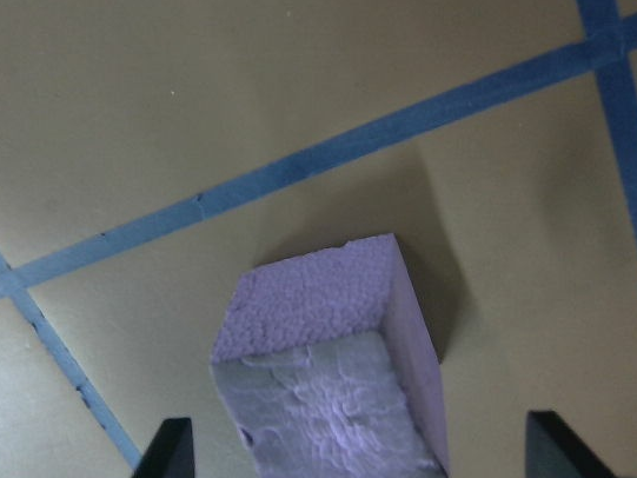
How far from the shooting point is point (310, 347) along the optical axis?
0.149 m

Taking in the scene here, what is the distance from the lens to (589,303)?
0.192m

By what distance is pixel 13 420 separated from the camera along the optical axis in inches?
10.22

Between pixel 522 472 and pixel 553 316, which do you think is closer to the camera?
pixel 553 316

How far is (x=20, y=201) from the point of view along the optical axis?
20.7 cm

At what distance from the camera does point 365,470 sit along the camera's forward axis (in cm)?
16.4

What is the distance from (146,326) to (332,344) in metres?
0.106

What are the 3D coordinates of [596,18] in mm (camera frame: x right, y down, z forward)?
(79, -63, 153)

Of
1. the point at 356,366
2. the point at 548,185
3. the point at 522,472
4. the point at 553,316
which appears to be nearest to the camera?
the point at 356,366

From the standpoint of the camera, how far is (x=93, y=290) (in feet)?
0.720

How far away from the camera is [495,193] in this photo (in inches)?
7.08

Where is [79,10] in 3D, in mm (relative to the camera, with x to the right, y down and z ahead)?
(-77, -74, 173)

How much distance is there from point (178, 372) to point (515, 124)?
0.538ft

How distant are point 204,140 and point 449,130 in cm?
8.2

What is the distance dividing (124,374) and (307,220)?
11.2cm

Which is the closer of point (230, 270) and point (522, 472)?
point (230, 270)

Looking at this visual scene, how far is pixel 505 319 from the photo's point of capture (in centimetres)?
20.0

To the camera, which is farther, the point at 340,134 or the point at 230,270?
the point at 230,270

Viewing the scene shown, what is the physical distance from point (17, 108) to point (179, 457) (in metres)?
0.136

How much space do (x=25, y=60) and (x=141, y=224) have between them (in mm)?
68

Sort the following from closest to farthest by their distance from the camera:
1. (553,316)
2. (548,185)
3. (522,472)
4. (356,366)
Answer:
1. (356,366)
2. (548,185)
3. (553,316)
4. (522,472)

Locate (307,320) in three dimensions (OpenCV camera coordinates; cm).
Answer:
(-0.3, 2.4, 15.9)

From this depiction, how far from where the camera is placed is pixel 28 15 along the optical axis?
0.176 metres
